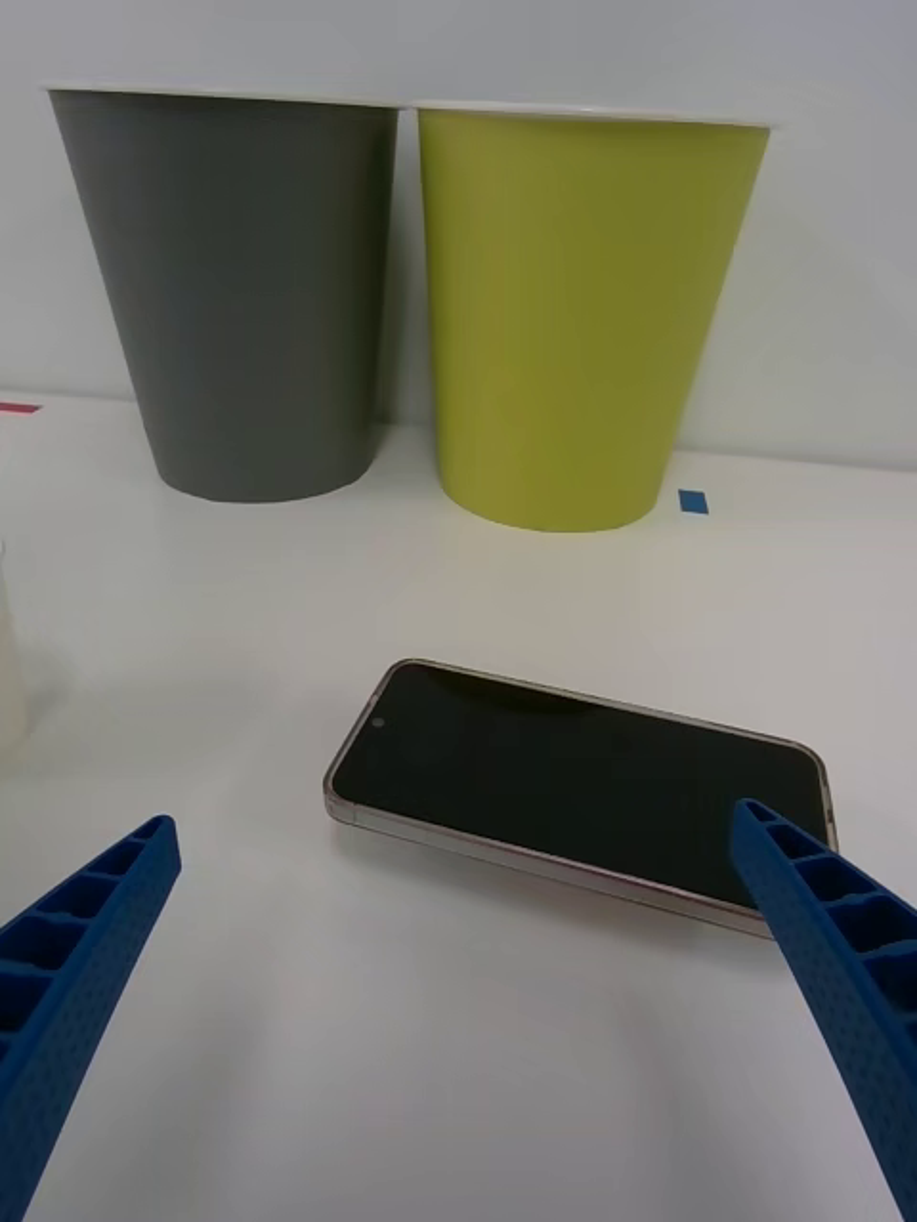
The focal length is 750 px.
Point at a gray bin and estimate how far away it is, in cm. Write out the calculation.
Location: (243, 281)
Opposite edges: (203, 495), (224, 99)
Size in the image = √((224 - 203)² + (495 - 99)²) = 397 px
Physical size ≈ 22.7 cm
Distance = focal length × physical size / size in the image = 750 × 22.7 / 397 = 42.9 cm
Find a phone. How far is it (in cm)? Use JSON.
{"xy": [583, 791], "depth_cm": 24.7}
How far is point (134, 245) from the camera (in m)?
0.410
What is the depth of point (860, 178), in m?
0.496
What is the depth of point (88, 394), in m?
0.667
